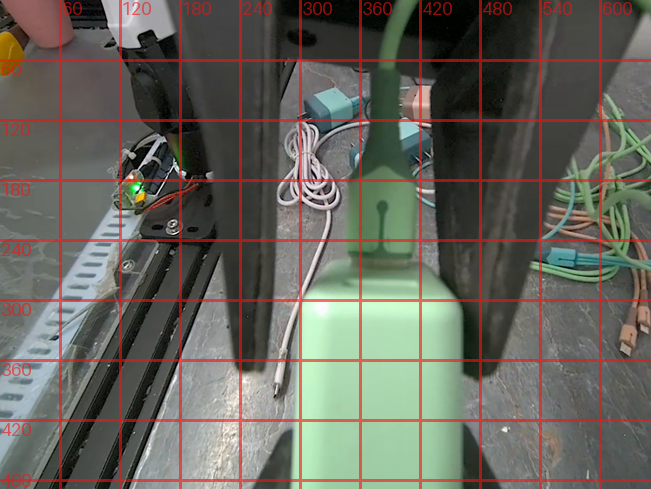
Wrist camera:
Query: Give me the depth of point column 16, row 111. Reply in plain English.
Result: 58.8 cm, roughly.
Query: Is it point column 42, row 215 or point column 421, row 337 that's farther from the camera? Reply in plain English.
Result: Point column 42, row 215 is more distant.
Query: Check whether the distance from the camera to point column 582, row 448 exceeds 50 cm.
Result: No.
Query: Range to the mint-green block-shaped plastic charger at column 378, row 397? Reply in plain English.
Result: Roughly 6.3 cm from the viewpoint.
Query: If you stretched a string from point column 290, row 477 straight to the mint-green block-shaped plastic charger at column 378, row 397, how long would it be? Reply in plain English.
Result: About 2.8 cm apart.
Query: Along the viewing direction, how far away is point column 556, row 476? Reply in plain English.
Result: Depth: 27.0 cm.
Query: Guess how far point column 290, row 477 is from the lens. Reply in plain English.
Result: Point column 290, row 477 sits about 8.0 cm away.
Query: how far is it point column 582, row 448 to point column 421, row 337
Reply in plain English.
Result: I'd say 28.8 cm.
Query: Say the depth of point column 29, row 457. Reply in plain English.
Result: Depth: 32.4 cm.
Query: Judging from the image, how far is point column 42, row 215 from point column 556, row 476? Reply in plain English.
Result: 50.0 cm or so.
